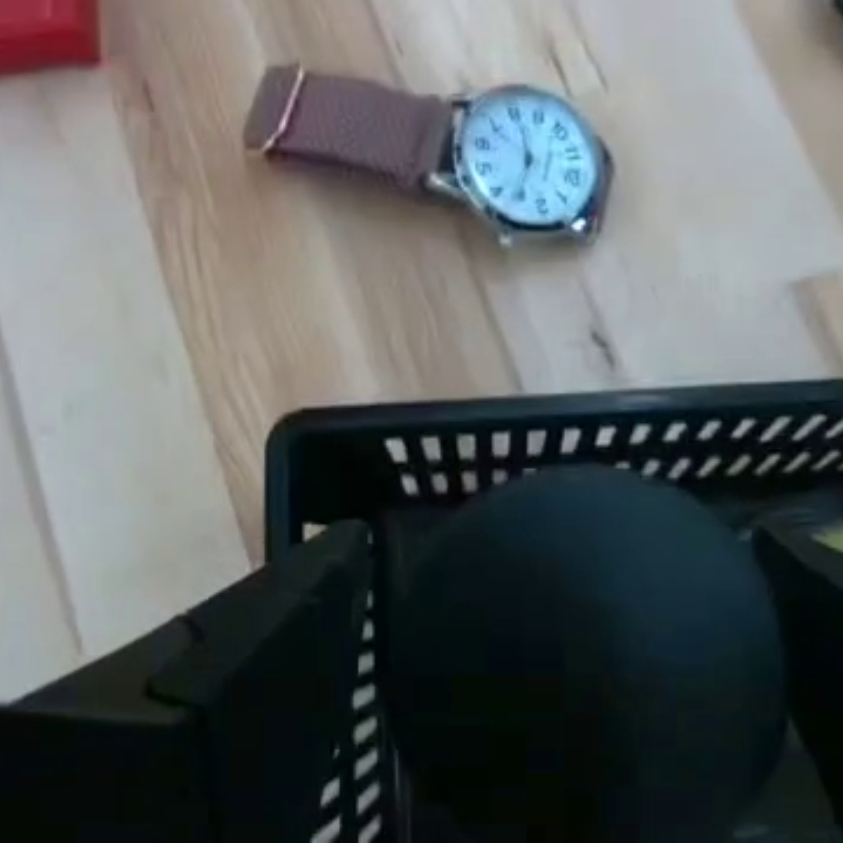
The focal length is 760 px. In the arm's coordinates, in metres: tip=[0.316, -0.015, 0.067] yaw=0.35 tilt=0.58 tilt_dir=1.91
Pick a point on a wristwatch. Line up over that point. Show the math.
Wristwatch: at (497, 148)
Spot straight below the gripper: (564, 553)
Offset right in the image ≈ -0.009 m
Offset up in the image ≈ 0.102 m
Image right, in the arm's axes = (cos(yaw), sin(yaw)) = (cos(0.35), sin(0.35)) = (0.939, 0.343)
Image up, in the arm's axes = (-sin(yaw), cos(yaw)) = (-0.343, 0.939)
Move = offset right × image right + offset up × image up = -0.009 × (0.939, 0.343) + 0.102 × (-0.343, 0.939) = (-0.043, 0.093) m
New position = tip + move = (0.316, -0.015) + (-0.043, 0.093) = (0.273, 0.078) m
Length of the move = √((-0.043)² + 0.093²) = 0.102 m
Already lined up (within 0.02 m)? 0.102 ≥ 0.02, so no
